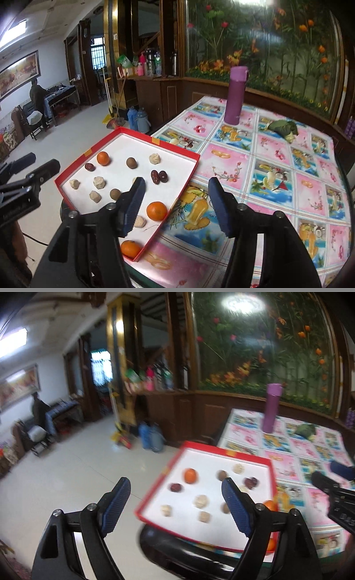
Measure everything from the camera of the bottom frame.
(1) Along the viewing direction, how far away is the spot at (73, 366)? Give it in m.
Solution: 2.903 m
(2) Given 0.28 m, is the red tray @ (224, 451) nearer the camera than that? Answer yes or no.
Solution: No
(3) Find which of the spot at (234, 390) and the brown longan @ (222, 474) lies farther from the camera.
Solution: The spot at (234, 390)
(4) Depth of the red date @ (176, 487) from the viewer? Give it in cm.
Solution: 27.2 cm
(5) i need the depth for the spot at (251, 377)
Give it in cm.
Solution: 116.8 cm
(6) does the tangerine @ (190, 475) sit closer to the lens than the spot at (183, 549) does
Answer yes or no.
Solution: No
